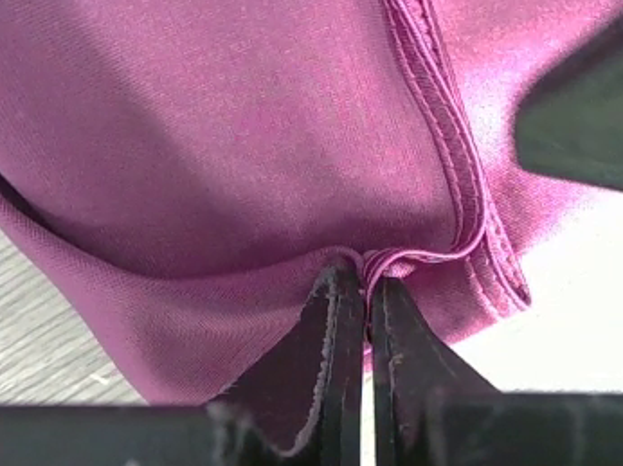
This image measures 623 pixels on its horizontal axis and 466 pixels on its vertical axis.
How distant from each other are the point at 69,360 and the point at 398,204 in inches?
3.05

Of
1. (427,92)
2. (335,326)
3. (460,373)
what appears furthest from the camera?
(427,92)

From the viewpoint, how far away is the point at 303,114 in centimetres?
13.5

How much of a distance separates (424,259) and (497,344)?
1.71 inches

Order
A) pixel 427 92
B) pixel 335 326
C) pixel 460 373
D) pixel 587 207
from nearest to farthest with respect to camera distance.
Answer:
pixel 460 373, pixel 335 326, pixel 427 92, pixel 587 207

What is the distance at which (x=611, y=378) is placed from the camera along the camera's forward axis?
190 millimetres

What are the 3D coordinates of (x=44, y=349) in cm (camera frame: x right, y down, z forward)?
(-5.5, 2.4, 15.4)

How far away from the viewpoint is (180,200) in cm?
13.8

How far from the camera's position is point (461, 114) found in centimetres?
13.8

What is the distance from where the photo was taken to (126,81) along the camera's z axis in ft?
0.418

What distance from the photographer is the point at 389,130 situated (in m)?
0.138

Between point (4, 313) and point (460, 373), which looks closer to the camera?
point (460, 373)

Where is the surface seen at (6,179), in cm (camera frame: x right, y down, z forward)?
(-5.4, -1.0, 13.1)

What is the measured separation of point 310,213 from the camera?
0.143 meters

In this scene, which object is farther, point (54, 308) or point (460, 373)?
point (54, 308)

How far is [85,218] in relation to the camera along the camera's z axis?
0.444 feet

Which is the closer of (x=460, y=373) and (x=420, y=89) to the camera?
(x=460, y=373)

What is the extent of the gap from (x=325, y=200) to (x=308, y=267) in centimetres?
1.4

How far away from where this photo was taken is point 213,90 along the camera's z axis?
0.429ft

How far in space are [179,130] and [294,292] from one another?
3.8 cm

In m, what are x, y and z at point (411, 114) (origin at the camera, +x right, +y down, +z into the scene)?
(0.020, -0.024, 0.139)

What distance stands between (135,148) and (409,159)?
5.2cm

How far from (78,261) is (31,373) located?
3.5cm
